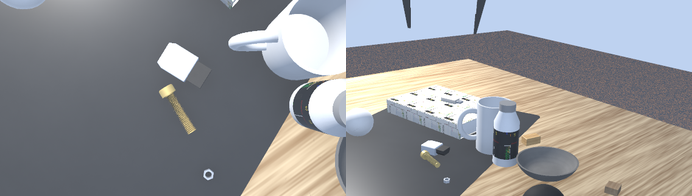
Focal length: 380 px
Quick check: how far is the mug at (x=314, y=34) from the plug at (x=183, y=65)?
approximately 13 cm
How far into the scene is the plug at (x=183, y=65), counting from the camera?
approximately 37 cm
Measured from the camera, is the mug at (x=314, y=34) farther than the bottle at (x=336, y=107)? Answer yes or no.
yes
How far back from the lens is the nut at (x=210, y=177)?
approximately 38 cm
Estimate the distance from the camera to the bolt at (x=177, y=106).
approximately 37 cm
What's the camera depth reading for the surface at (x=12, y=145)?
approximately 40 cm
